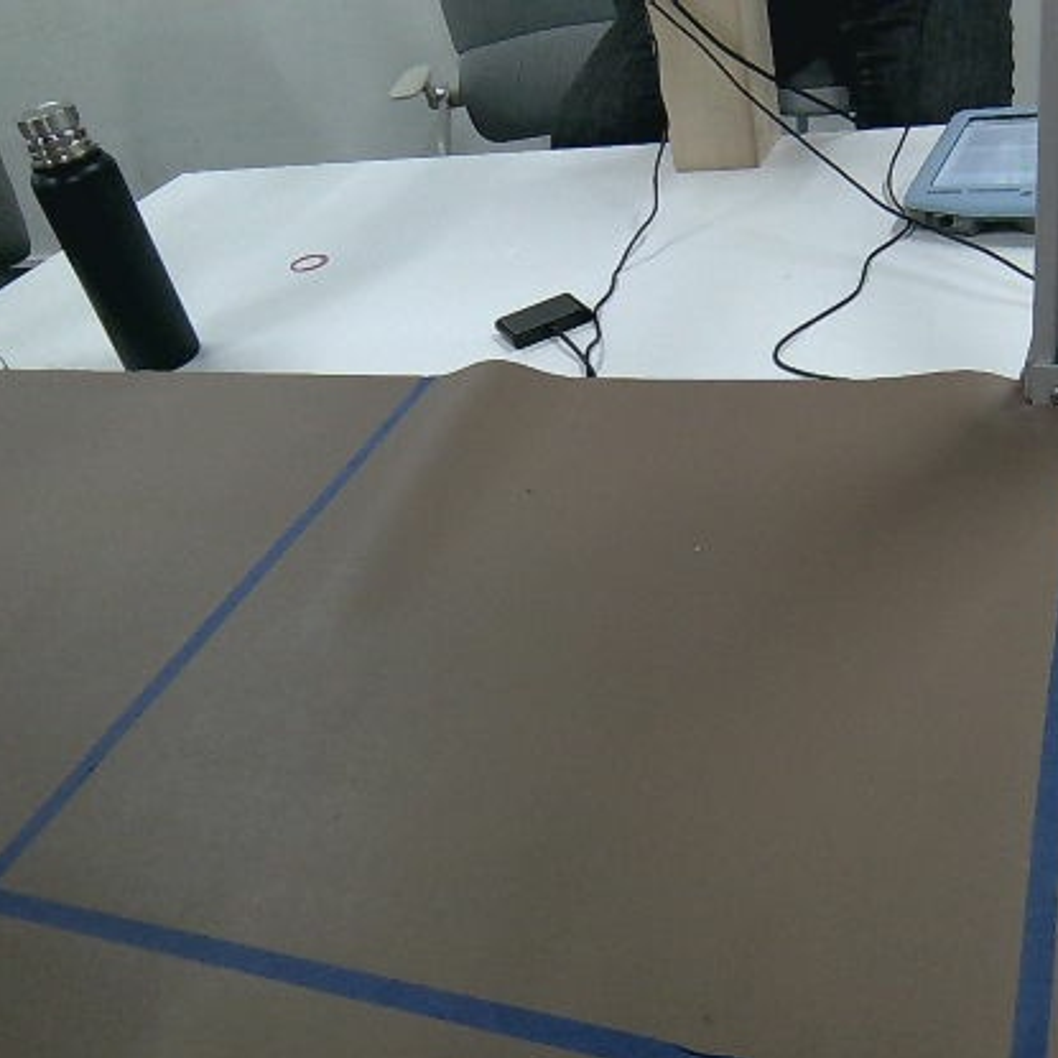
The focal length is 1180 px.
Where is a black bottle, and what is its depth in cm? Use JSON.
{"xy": [80, 189], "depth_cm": 96.0}
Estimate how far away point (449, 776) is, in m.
0.473
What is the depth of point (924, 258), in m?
0.987
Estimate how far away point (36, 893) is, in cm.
46.3
